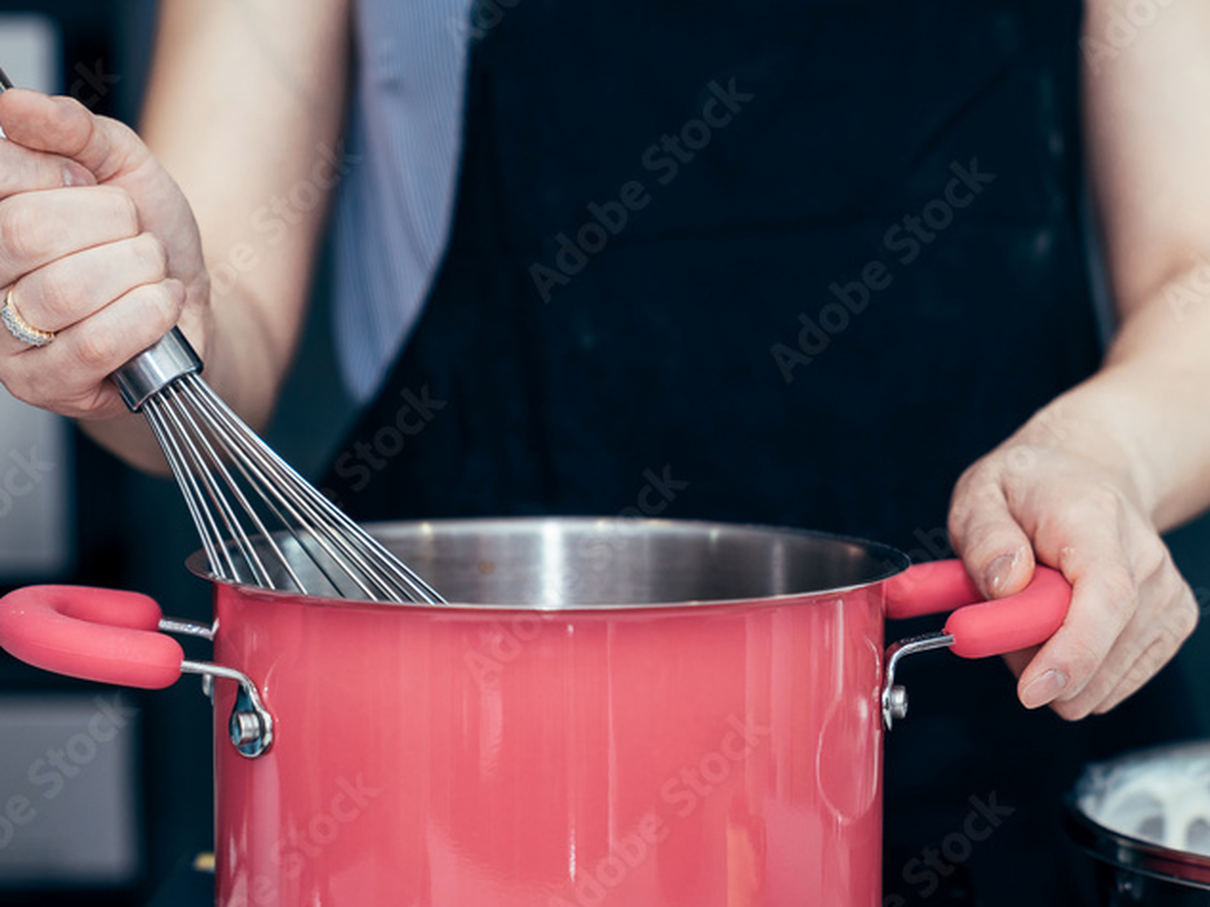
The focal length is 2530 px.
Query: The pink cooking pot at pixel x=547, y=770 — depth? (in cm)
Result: 73.0 cm
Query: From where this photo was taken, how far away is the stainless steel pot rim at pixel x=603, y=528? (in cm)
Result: 91.8 cm
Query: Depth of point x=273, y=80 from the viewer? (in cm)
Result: 119.5 cm
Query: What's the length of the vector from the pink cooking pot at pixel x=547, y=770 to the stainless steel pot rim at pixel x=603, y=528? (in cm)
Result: 20.2 cm
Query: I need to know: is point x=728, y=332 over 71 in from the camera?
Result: no
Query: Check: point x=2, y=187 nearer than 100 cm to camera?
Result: yes
